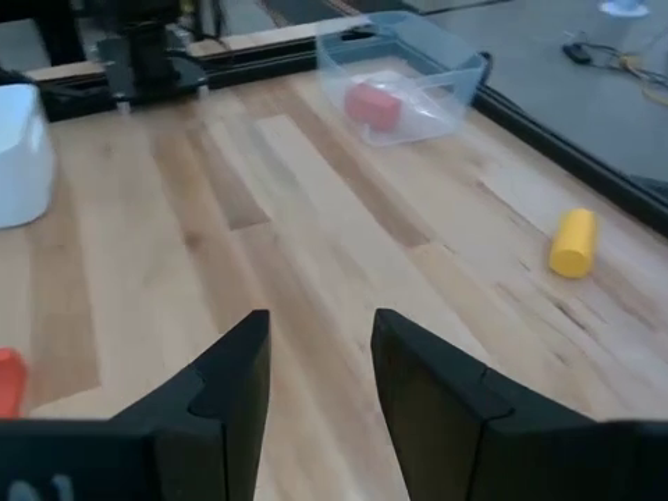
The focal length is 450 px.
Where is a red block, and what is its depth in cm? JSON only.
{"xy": [372, 105], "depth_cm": 49.1}
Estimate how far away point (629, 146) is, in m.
2.176
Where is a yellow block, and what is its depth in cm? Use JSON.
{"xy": [572, 252], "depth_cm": 36.0}
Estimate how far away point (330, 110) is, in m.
0.580
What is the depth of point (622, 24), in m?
3.278
